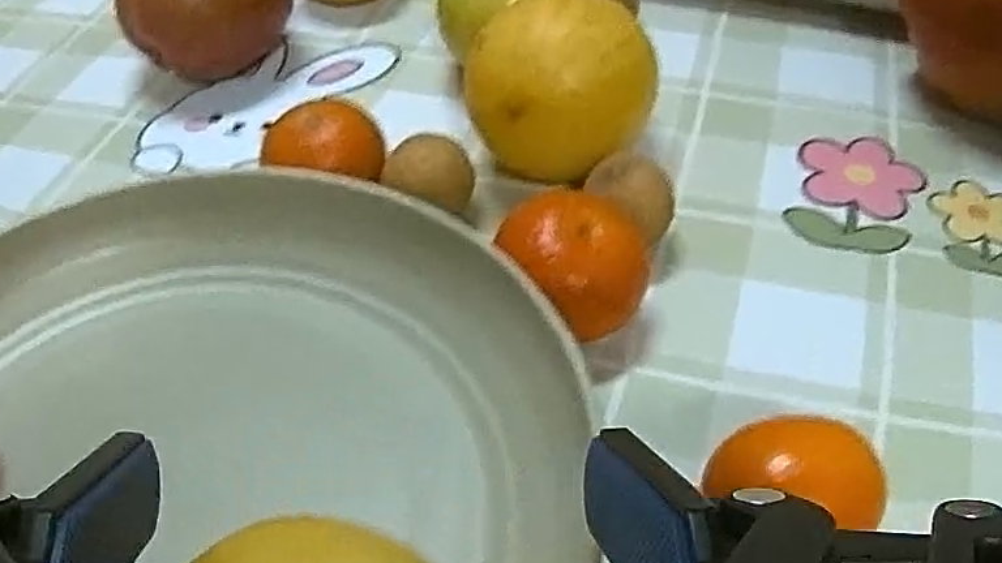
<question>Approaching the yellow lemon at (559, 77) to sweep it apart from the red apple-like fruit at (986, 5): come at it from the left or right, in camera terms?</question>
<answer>Right</answer>
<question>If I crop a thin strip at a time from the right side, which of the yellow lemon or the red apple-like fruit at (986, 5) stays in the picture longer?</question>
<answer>The yellow lemon</answer>
